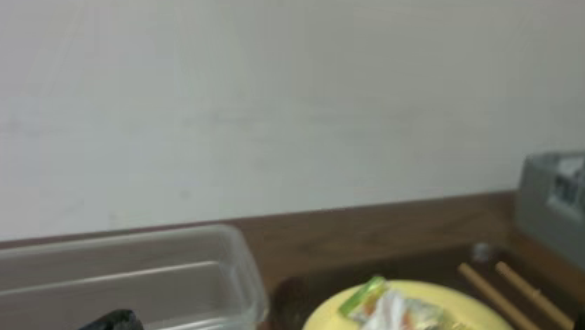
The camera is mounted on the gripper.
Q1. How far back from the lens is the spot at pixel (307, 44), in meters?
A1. 0.596

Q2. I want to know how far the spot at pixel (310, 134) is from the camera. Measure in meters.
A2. 0.633

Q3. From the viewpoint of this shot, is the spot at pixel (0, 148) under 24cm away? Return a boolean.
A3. false

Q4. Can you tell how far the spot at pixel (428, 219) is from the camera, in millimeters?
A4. 641

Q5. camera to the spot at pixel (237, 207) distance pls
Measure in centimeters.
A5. 64.3

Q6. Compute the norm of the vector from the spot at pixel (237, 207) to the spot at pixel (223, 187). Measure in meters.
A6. 0.035

